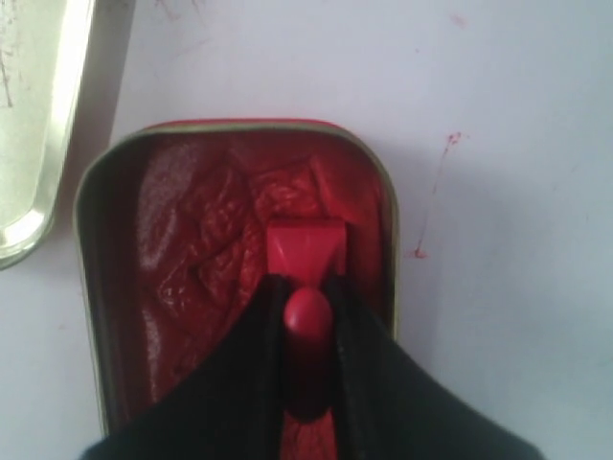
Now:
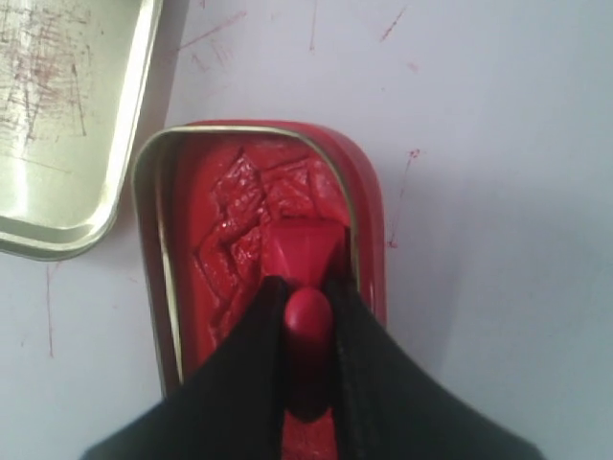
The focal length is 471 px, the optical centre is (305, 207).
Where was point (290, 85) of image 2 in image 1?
out of view
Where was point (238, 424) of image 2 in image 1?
on the gripper
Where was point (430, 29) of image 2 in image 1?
out of view
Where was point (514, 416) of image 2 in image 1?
[573, 438]
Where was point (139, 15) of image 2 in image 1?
out of view
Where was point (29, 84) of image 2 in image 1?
out of view
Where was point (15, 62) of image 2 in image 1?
out of view
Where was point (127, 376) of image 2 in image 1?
[45, 397]
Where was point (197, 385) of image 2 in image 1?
on the gripper
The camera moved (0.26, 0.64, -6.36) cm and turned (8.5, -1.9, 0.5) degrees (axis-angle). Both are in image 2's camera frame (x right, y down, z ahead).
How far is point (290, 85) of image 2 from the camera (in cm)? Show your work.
In image 1: out of view, so can't triangulate
Depth: about 18.3 cm
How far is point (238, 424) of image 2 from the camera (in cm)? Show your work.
In image 1: it moves with the camera, so can't triangulate
Depth: about 6.6 cm
